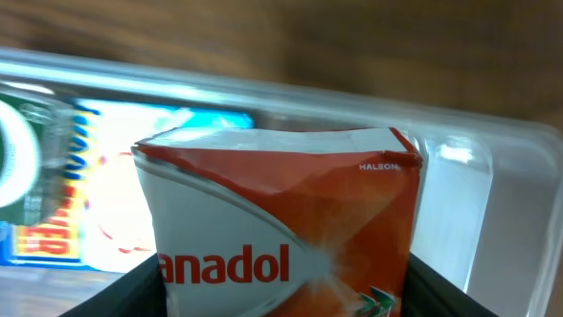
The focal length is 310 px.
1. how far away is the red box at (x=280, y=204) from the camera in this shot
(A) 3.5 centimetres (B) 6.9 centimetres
B
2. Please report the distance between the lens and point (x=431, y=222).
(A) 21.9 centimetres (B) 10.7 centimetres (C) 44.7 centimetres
A
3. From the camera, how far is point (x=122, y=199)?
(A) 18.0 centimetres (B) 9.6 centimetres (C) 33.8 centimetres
A
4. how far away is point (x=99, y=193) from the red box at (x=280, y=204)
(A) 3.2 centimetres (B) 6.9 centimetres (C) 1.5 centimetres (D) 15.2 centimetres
D
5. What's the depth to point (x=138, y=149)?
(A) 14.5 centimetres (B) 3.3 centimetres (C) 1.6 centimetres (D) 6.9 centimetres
D
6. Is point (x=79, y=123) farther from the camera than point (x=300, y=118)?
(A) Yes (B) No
B
